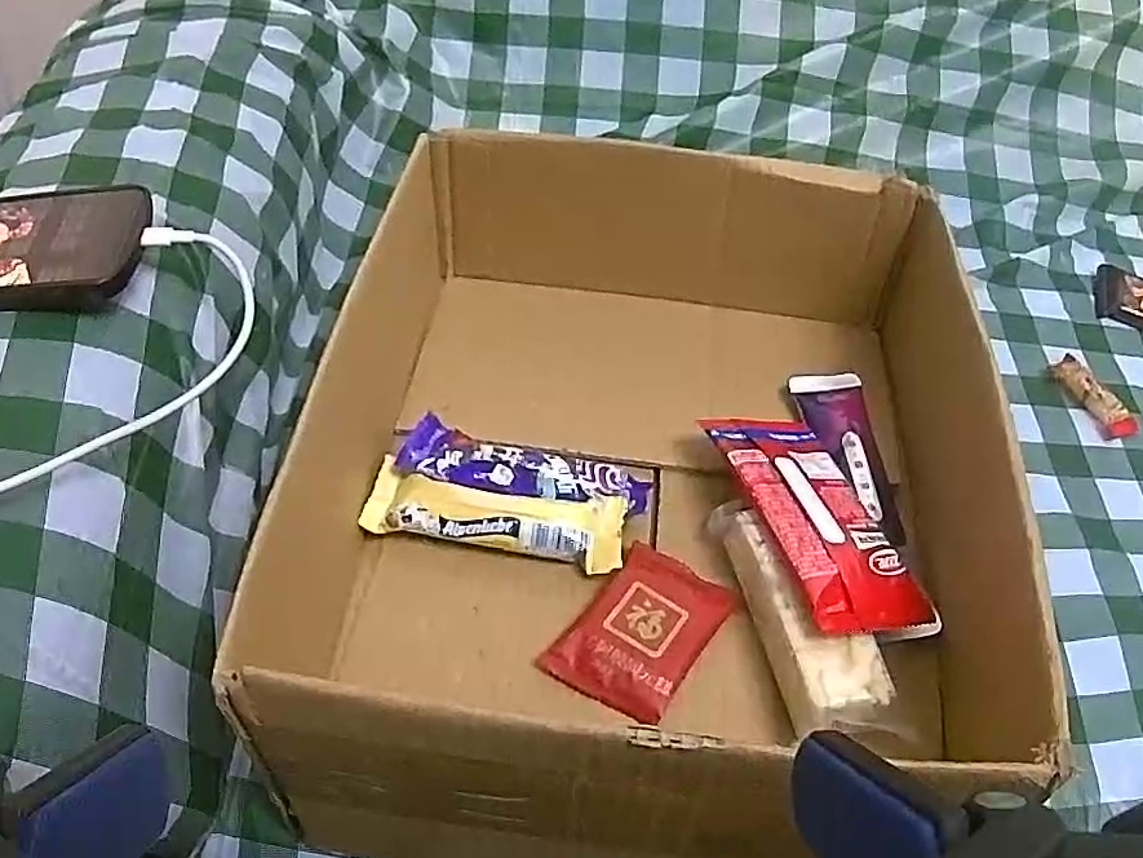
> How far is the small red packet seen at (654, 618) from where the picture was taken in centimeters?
roughly 40.5 centimeters
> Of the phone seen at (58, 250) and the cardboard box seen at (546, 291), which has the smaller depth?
the phone
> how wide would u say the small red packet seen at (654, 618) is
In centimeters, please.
roughly 5.0 centimeters
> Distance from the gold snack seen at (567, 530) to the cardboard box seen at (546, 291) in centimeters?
roughly 19.2 centimeters
